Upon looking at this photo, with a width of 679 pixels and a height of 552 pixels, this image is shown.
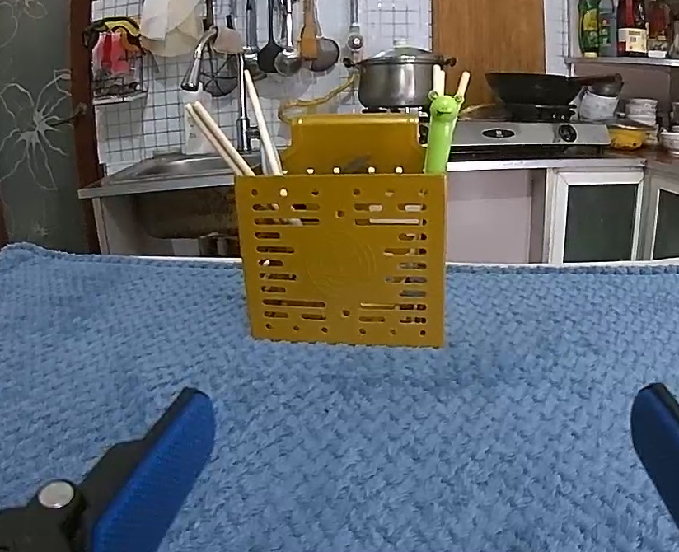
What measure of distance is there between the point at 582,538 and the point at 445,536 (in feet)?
0.204

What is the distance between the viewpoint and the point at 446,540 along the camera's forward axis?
202 millimetres

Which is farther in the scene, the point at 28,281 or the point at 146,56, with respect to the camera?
the point at 146,56

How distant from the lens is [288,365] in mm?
360

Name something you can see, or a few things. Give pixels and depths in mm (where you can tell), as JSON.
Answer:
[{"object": "yellow holder", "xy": [347, 259], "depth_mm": 362}, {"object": "chopsticks", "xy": [222, 144]}]

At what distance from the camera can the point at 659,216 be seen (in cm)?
119.6

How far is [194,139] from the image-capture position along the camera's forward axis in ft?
5.294

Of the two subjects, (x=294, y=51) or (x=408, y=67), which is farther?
(x=294, y=51)

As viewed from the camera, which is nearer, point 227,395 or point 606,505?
point 606,505

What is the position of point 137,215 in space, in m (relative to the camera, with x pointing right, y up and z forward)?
(-0.569, 0.158, 1.334)

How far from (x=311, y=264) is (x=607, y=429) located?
23.0 centimetres

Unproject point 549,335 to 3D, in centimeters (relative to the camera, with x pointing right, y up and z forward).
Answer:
(16.2, -4.9, 37.0)

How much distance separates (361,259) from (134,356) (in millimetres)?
193

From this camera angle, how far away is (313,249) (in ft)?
1.195

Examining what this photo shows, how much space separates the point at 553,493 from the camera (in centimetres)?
21.8

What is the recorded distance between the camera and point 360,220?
35.2cm

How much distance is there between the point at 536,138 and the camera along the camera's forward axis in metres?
1.245

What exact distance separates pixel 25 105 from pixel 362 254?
73.61 inches
